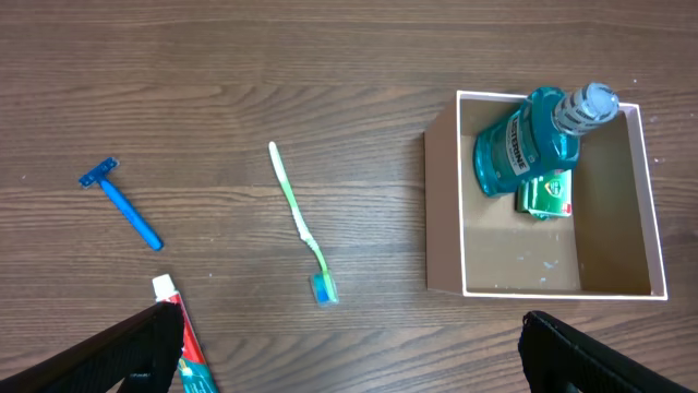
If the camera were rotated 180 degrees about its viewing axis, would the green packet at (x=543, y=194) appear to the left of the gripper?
Yes
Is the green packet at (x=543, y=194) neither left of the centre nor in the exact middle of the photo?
Yes
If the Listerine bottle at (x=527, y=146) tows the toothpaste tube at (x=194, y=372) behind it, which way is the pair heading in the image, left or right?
Right
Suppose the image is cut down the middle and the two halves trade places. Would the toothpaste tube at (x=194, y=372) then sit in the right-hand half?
Yes
